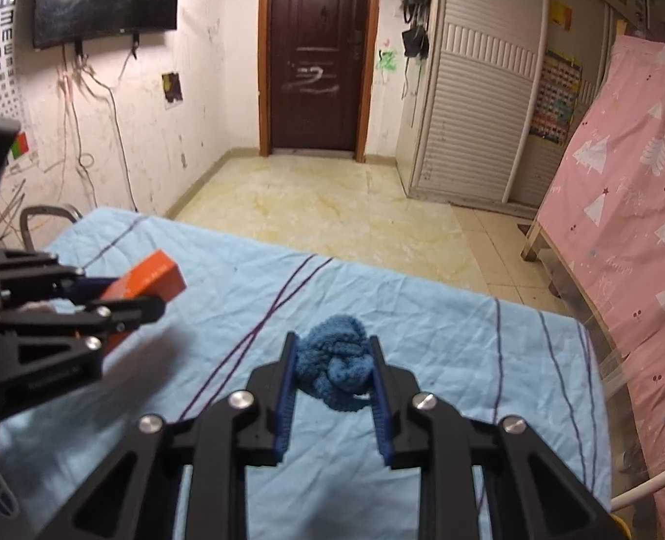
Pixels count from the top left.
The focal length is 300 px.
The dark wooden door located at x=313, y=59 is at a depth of 1.94 meters.
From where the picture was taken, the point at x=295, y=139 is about 2.38 meters away.
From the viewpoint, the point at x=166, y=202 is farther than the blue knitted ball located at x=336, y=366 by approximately 1.44 meters.
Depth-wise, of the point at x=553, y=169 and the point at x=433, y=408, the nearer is the point at x=433, y=408.
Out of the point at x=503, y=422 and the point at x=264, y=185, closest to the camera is the point at x=503, y=422.
